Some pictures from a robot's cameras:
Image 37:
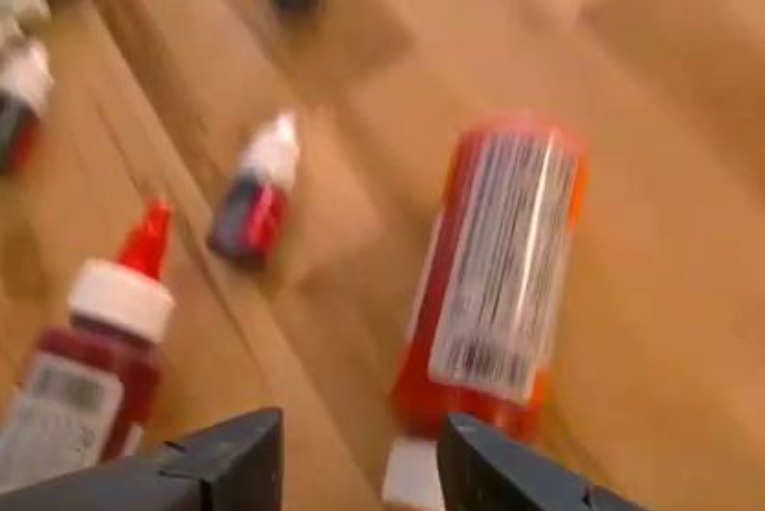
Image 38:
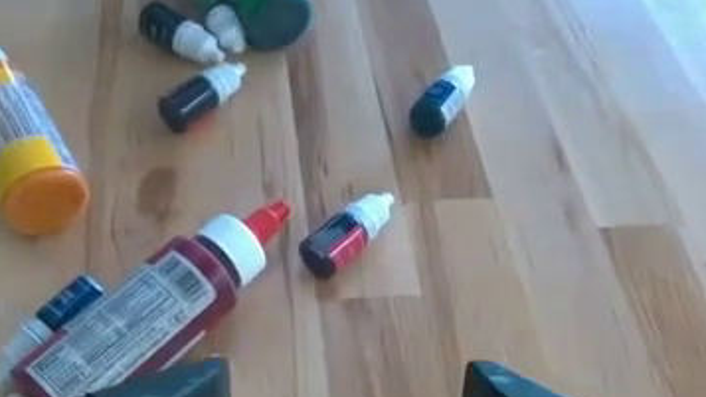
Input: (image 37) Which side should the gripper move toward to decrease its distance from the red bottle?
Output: Left.
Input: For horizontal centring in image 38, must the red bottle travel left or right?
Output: Right.
